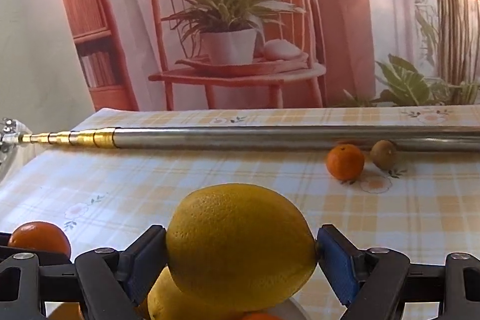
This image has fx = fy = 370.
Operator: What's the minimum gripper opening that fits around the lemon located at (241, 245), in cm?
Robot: 5.2 centimeters
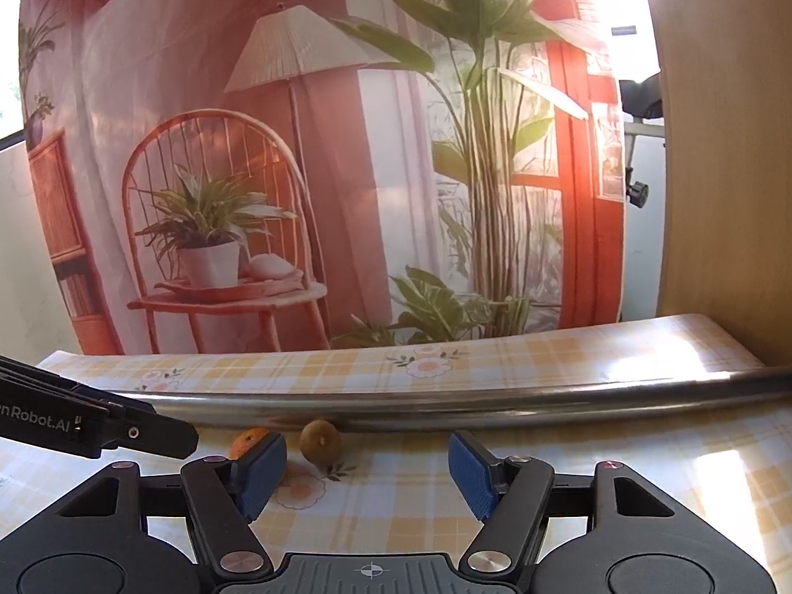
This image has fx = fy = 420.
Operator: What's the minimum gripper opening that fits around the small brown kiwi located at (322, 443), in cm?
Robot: 2.7 centimeters
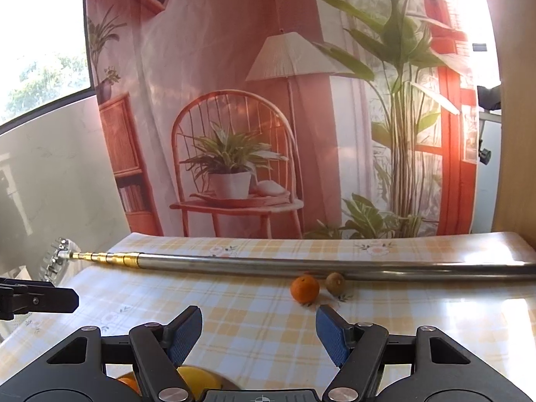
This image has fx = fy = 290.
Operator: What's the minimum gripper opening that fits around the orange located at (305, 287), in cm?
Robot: 3.8 centimeters
